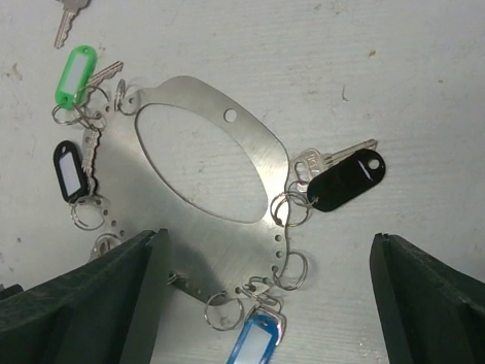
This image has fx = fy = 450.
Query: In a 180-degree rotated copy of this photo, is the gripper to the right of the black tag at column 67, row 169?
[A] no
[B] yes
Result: A
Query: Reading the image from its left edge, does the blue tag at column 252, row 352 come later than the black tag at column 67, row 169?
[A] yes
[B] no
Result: A
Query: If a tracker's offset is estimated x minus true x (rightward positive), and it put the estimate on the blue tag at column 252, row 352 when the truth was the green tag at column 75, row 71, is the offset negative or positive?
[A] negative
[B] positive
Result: B
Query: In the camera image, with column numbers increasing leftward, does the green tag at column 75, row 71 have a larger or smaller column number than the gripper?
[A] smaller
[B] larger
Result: B
